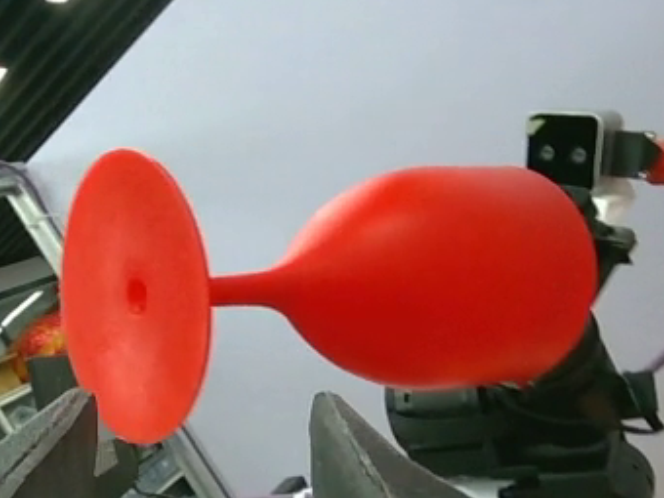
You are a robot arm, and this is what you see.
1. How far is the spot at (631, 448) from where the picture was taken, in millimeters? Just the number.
452
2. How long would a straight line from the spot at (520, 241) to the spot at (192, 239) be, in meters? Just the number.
0.118
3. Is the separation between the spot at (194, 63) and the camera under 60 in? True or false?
true
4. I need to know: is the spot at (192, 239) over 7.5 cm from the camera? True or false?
true
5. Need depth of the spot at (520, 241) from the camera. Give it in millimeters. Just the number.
250
